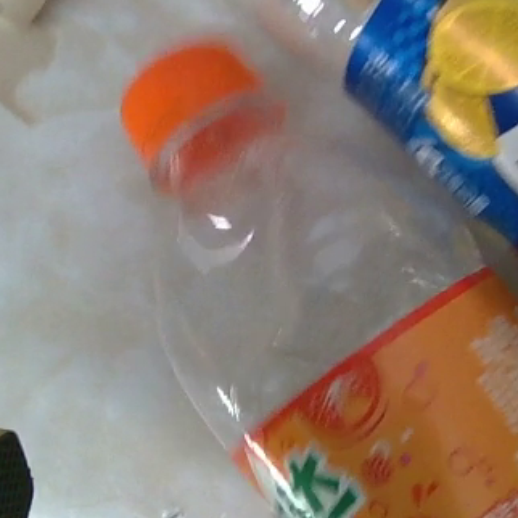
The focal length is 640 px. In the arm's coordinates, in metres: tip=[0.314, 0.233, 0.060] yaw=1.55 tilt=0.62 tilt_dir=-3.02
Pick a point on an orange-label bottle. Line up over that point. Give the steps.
Orange-label bottle: at (451, 465)
Going straight down, the gripper lands at: (332, 461)
Gap right in the image ~ 0.017 m
Gap up in the image ~ 0.000 m
Image right, in the arm's axes = (cos(yaw), sin(yaw)) = (cos(1.55), sin(1.55)) = (0.021, 1.000)
Image up, in the arm's axes = (-sin(yaw), cos(yaw)) = (-1.000, 0.021)
Move = gap right * image right + gap up * image up = 0.017 * (0.021, 1.000) + 0.000 * (-1.000, 0.021) = (0.000, 0.017) m
New position = tip + move = (0.314, 0.233) + (0.000, 0.017) = (0.314, 0.250) m
Length of the move = sqrt(0.000**2 + 0.017**2) = 0.017 m
Already lined up (within 0.02 m)? 0.017 < 0.02, so yes
